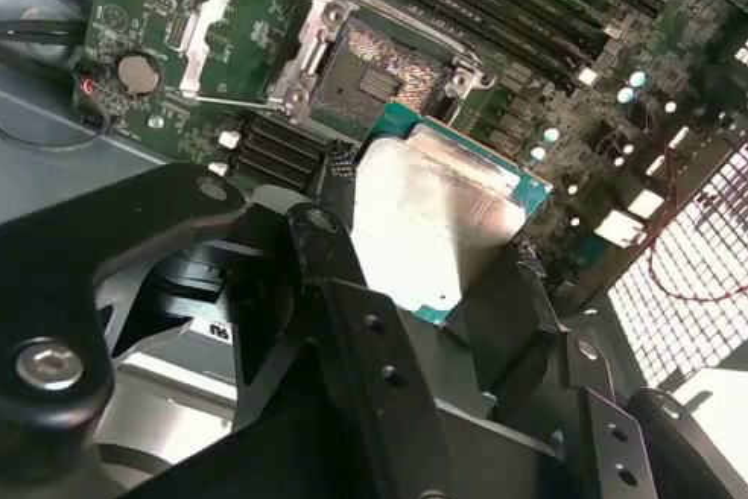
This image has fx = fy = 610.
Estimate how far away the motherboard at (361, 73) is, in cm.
30.7
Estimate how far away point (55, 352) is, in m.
0.062
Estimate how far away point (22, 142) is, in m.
0.290
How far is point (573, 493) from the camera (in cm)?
8.2
